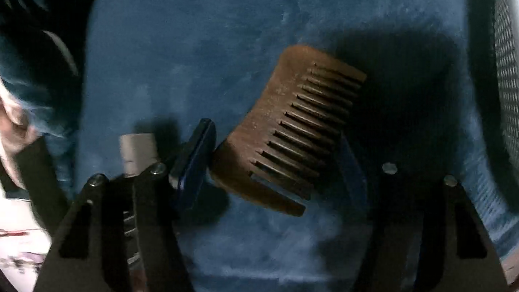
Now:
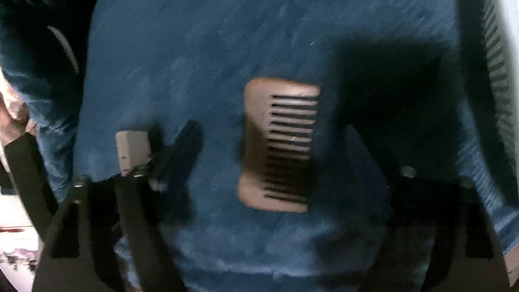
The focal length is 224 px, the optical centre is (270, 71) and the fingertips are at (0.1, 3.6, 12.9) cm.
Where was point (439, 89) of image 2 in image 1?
[446, 100]
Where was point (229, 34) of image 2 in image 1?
[230, 39]
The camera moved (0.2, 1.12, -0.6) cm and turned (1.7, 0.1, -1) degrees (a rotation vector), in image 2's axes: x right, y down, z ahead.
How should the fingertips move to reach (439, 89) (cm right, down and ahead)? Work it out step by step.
Same point in image 1: (446, 100)
Lens distortion: too large to triangulate
Estimated depth ≈ 11.2 cm
Right of the camera ≈ 10.7 cm
Down from the camera ≈ 1.1 cm
From the fingertips = (right, down, depth) − fingertips = (10.7, 1.1, 11.2) − (0.1, 3.6, 12.9) = (10.6, -2.5, -1.7) cm
If I closed now, would that point be between the fingertips? no
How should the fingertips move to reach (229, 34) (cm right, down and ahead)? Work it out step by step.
Same point in image 1: (230, 39)
Lens distortion: too large to triangulate
Estimated depth ≈ 18.2 cm
Right of the camera = (x − centre x) × depth / focal length = (229 − 270) × 18.2 / 224 = -3.3 cm
Down from the camera = (y − centre y) × depth / focal length = (34 − 71) × 18.2 / 224 = -3.0 cm
From the fingertips = (right, down, depth) − fingertips = (-3.3, -3.0, 18.2) − (0.1, 3.6, 12.9) = (-3.4, -6.6, 5.3) cm
If I closed now, would that point be between the fingertips? no
